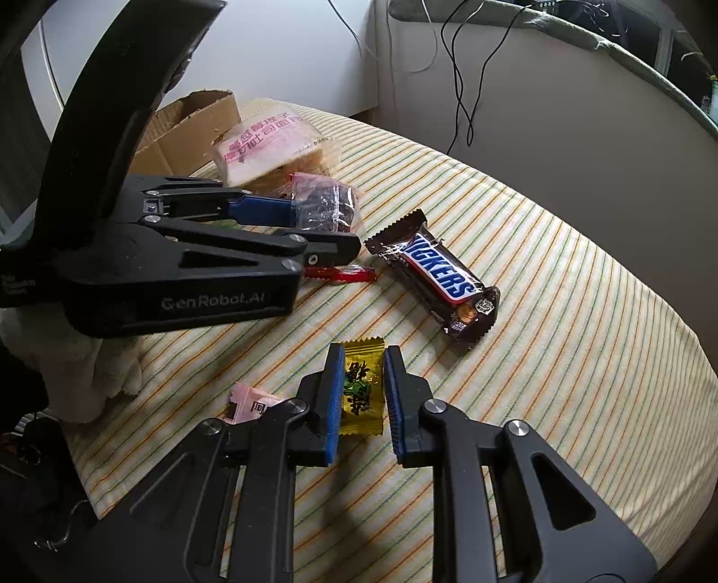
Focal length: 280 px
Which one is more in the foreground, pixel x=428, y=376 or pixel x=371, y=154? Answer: Pixel x=428, y=376 is the nearer one.
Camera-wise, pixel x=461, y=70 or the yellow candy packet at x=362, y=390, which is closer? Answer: That would be the yellow candy packet at x=362, y=390.
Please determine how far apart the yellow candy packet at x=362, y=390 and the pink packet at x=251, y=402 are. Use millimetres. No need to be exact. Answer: Roughly 56 mm in a straight line.
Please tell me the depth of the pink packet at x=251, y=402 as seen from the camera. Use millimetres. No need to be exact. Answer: It's roughly 118 mm from the lens.
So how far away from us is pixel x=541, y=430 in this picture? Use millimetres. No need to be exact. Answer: About 100 mm from the camera.
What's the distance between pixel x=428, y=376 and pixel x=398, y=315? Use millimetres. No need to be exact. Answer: Straight line: 35 mm.
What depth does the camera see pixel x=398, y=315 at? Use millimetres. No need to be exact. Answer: Approximately 143 mm.
